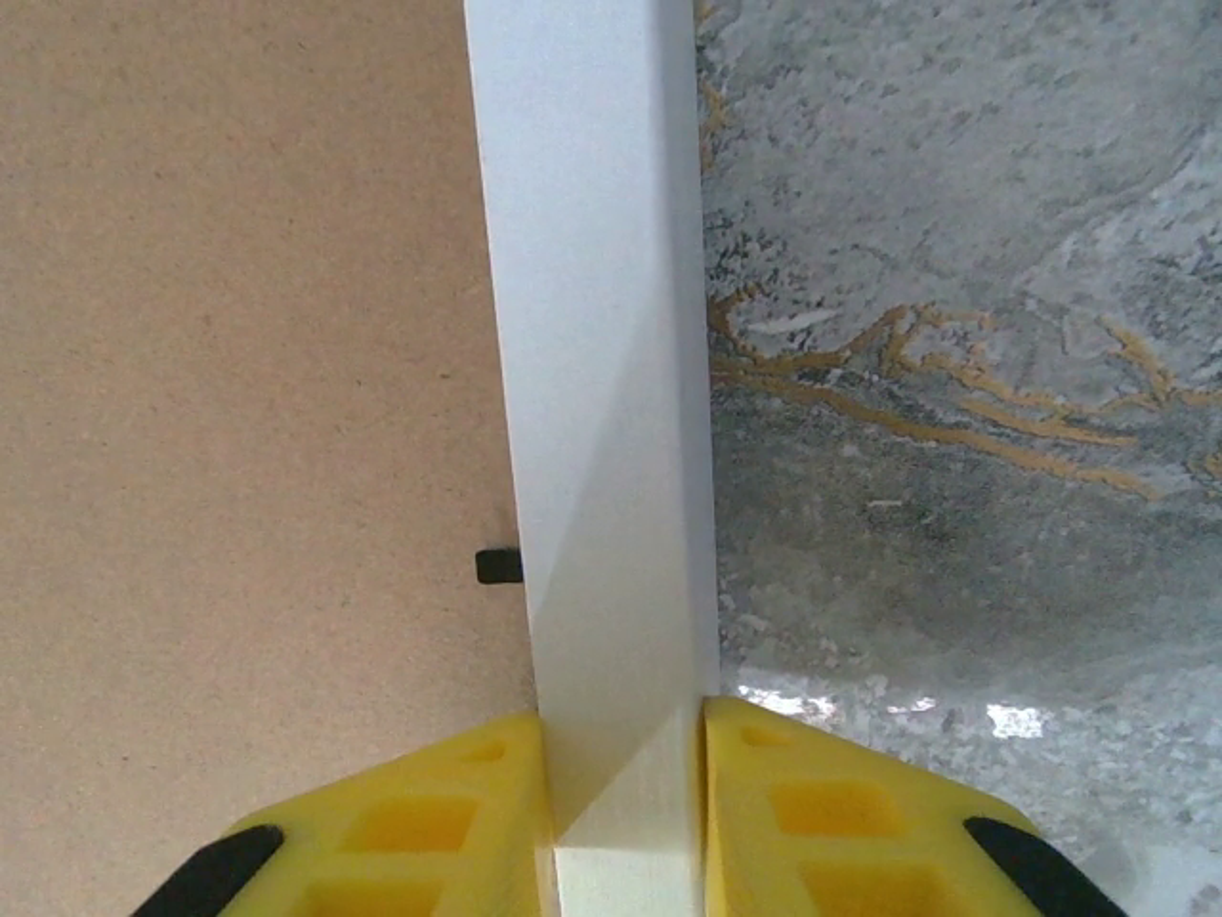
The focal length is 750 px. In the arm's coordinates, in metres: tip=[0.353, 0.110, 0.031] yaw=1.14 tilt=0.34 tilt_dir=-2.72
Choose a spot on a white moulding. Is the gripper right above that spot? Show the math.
White moulding: at (583, 85)
Going straight down, the gripper lands at: (621, 741)
Error right in the picture: about 0.000 m
Error up in the picture: about 0.075 m
Picture right, in the arm's axes = (cos(yaw), sin(yaw)) = (cos(1.14), sin(1.14)) = (0.418, 0.909)
Picture up, in the arm's axes = (-sin(yaw), cos(yaw)) = (-0.909, 0.418)
Move = error right * picture right + error up * picture up = 0.000 * (0.418, 0.909) + 0.075 * (-0.909, 0.418) = (-0.068, 0.031) m
Goal = tip + move = (0.353, 0.110) + (-0.068, 0.031) = (0.285, 0.141) m
Length of the move = sqrt((-0.068)^2 + 0.031^2) = 0.075 m
Lined up (within 0.02 m)? 0.075 >= 0.02, so no
